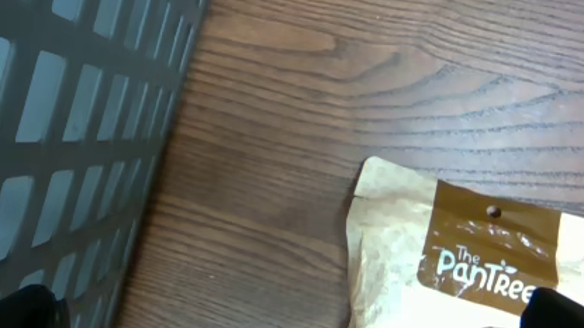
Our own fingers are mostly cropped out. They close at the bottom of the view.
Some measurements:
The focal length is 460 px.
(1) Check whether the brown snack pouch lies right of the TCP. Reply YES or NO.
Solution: YES
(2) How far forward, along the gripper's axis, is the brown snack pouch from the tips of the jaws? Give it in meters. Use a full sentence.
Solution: Along the tool axis, the brown snack pouch sits beyond the tool tip by 0.126 metres.
